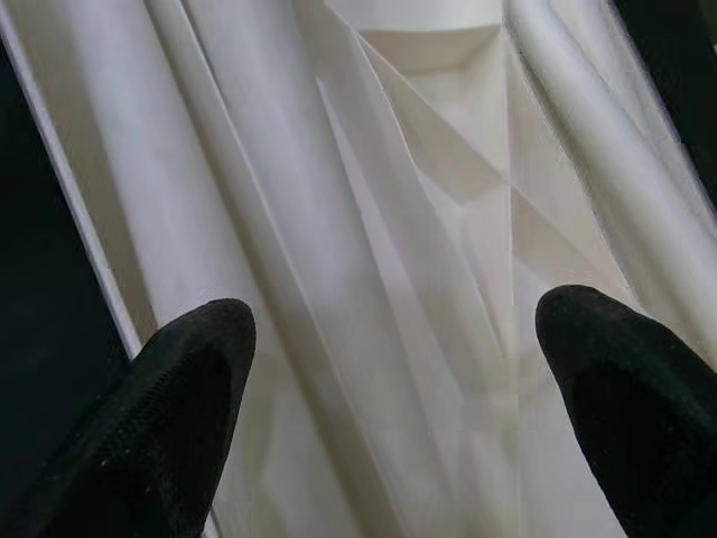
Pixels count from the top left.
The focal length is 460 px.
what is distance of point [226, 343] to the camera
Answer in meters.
0.084 m
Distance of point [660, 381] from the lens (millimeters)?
63 mm
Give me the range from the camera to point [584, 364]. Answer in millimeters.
80 mm
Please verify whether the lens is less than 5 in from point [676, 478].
yes
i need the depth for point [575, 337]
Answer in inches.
3.3 in
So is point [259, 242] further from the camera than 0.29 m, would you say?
no
